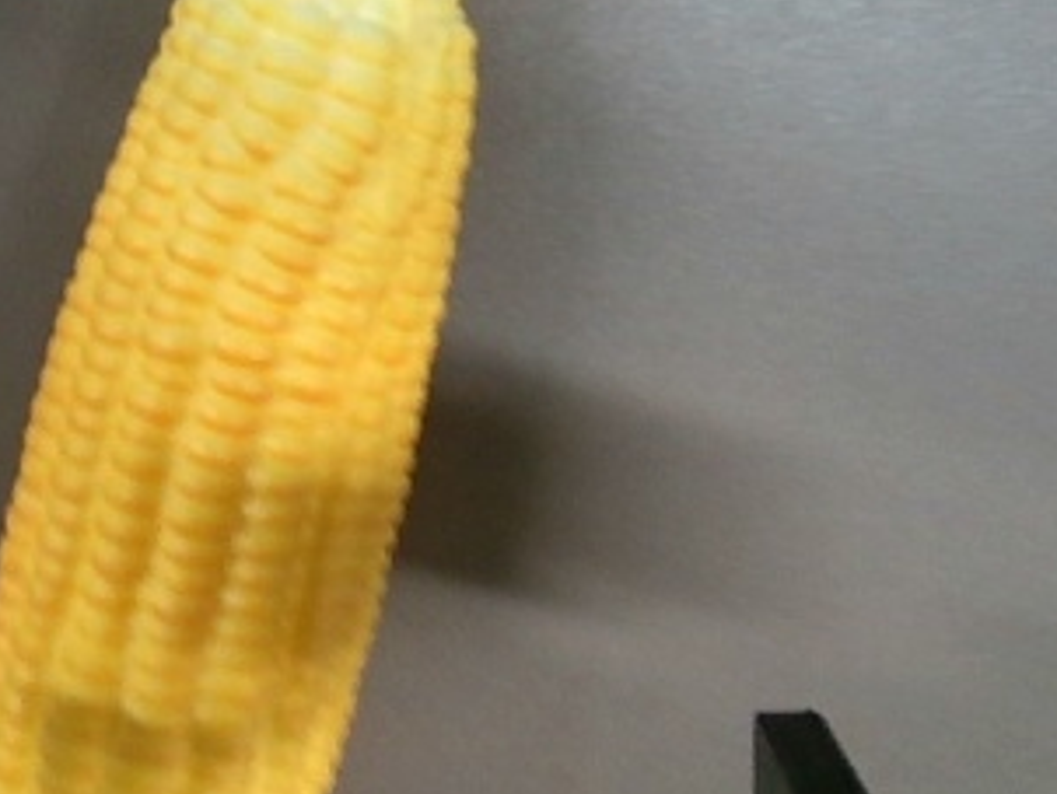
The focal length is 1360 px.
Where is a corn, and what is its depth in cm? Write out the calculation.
Pixel: (211, 487)
Edges: (46, 363), (411, 447)
Size in pixels = √((411 − 46)² + (447 − 363)²) = 375 px
Actual size ≈ 4.4 cm
Depth = focal length × actual size ÷ size in pixels = 1360 × 4.4 ÷ 375 = 16.0 cm
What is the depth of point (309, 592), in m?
0.154
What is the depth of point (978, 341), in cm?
18.8
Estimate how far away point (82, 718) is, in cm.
15.3
